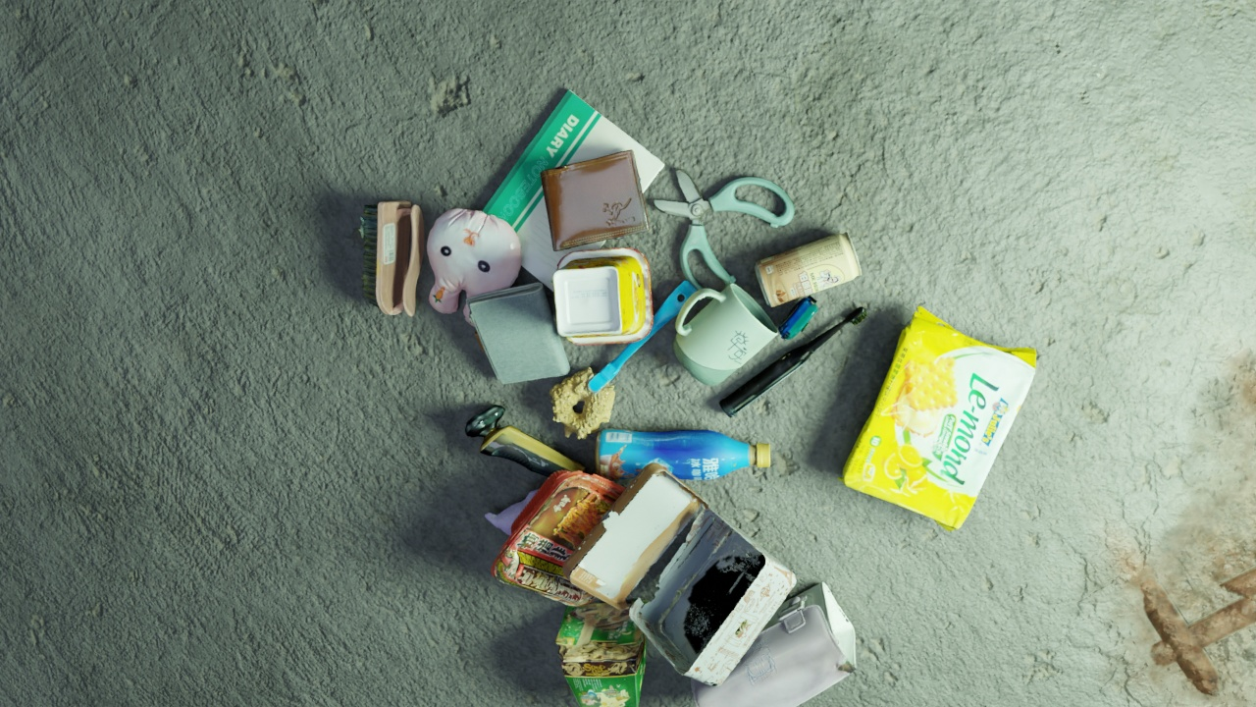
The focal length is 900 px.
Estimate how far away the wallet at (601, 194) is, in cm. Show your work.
Edges: (546, 211), (641, 188)
Physical span across the line of sight ≈ 11.9 cm
Apparent span = sqrt((641 - 546)^2 + (211 - 188)^2) = 98 px
Distance from the camera = focal length * physical span / apparent span = 900 * 11.9 / 98 = 109.3 cm
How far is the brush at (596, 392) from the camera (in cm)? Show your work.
Edges: (552, 406), (694, 290)
Physical span across the line of sight ≈ 23.1 cm
Apparent span = sqrt((694 - 552)^2 + (406 - 290)^2) = 183 px
Distance from the camera = focal length * physical span / apparent span = 900 * 23.1 / 183 = 113.6 cm
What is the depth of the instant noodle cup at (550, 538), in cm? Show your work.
Edges: (583, 471), (539, 594)
Physical span across the line of sight ≈ 16.7 cm
Apparent span = sqrt((583 - 539)^2 + (594 - 471)^2) = 131 px
Distance from the camera = focal length * physical span / apparent span = 900 * 16.7 / 131 = 114.7 cm
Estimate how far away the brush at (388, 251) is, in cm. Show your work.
Edges: (391, 201), (391, 315)
Physical span across the line of sight ≈ 14.4 cm
Apparent span = 315 - 201 = 114 px
Distance from the camera = focal length * physical span / apparent span = 900 * 14.4 / 114 = 113.7 cm
